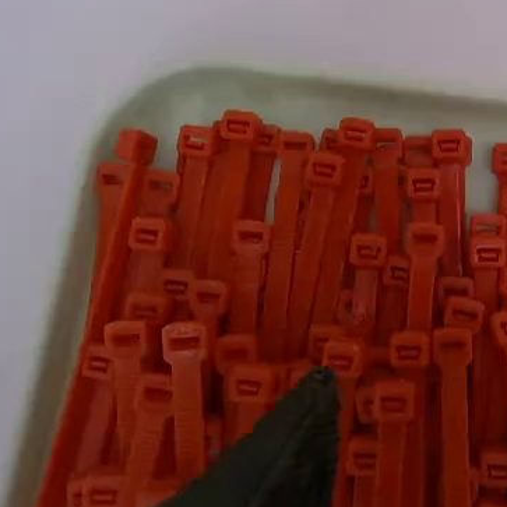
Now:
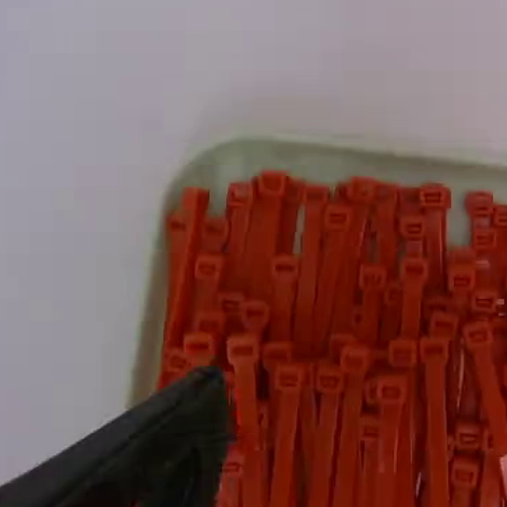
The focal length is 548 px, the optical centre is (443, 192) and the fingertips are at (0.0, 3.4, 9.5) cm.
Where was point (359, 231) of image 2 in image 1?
[352, 187]
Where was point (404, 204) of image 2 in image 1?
[411, 155]
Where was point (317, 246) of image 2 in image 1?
[296, 210]
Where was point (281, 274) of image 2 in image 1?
[246, 245]
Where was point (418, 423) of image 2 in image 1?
[429, 451]
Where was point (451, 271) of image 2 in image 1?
[474, 243]
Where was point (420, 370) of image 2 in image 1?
[433, 376]
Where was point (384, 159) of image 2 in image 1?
[386, 102]
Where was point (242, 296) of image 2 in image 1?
[192, 275]
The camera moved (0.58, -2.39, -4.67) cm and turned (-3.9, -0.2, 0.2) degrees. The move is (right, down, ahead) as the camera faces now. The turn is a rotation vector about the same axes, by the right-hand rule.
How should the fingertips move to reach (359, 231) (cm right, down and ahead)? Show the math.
In image 1: (352, 187)
Lens distortion: small
Corrected for the turn = (352, 187) rotated by (3.9, 0.2, -0.2) degrees = (354, 150)
Parallax in y = 150 − 231 = -81 px
Pixels from centre = 150 − 192 = -42 px
Depth = (focal length × move down − pixels from centre × move ahead) ÷ parallax = (548 × (-2.39) − (-42) × (-4.67)) ÷ (-81) = (-1309.72 − 196.14) ÷ (-81) = -1505.86 ÷ (-81) = 18.6 cm
Right of the camera = (x − centre x) × depth ÷ focal length = (359 − 443) × 18.6 ÷ 548 = -2.9 cm
Down from the camera = (y − centre y) × depth ÷ focal length = (231 − 192) × 18.6 ÷ 548 = 1.3 cm
Offset = (right, down, depth) − fingertips = (-2.9, 1.3, 18.6) − (0.0, 3.4, 9.5) = (-2.9, -2.1, 9.1) cm
If I closed now, would that point be between the fingertips? no
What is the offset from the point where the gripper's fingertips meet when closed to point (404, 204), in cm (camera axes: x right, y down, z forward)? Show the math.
In image 1: (411, 155)
Lens distortion: small
Corrected for the turn = (411, 155) rotated by (3.9, 0.2, -0.2) degrees = (413, 117)
Parallax in y = 117 − 204 = -87 px
Pixels from centre = 117 − 192 = -75 px
Depth = (focal length × move down − pixels from centre × move ahead) ÷ parallax = (548 × (-2.39) − (-75) × (-4.67)) ÷ (-87) = (-1309.72 − 350.25) ÷ (-87) = -1659.97 ÷ (-87) = 19.1 cm
Right of the camera = (x − centre x) × depth ÷ focal length = (404 − 443) × 19.1 ÷ 548 = -1.4 cm
Down from the camera = (y − centre y) × depth ÷ focal length = (204 − 192) × 19.1 ÷ 548 = 0.4 cm
Offset = (right, down, depth) − fingertips = (-1.4, 0.4, 19.1) − (0.0, 3.4, 9.5) = (-1.4, -3.0, 9.6) cm
If I closed now, would that point be between the fingertips? no
